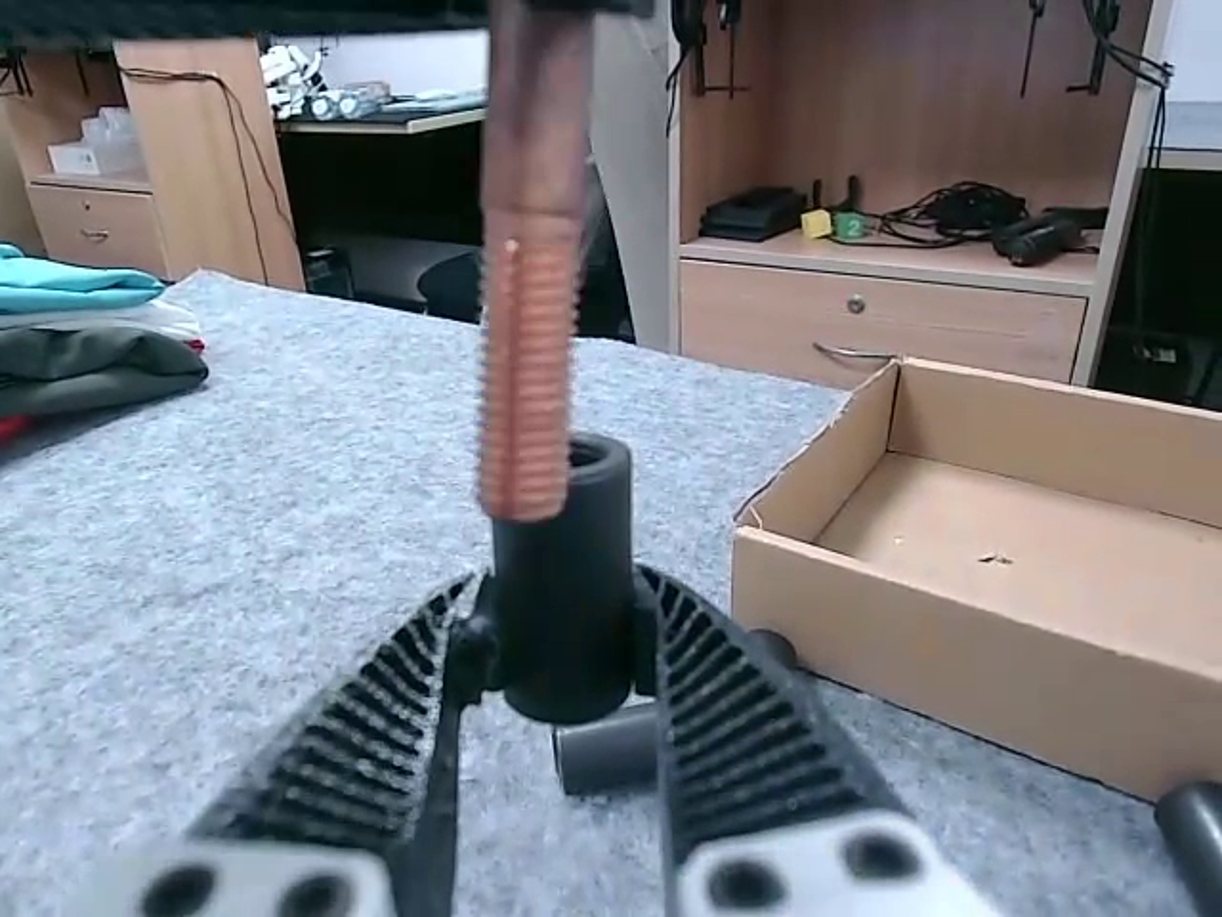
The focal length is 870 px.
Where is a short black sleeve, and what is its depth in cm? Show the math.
Location: (566, 554)
Edge pixels: (490, 583), (633, 577)
Apparent span = sqrt((633 - 490)^2 + (583 - 577)^2) = 143 px
Actual span ≈ 2.0 cm
Distance from the camera = focal length * actual span / apparent span = 870 * 2.0 / 143 = 12.2 cm
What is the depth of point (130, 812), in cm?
22.3
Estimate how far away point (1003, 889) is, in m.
0.191
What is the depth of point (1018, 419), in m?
0.326
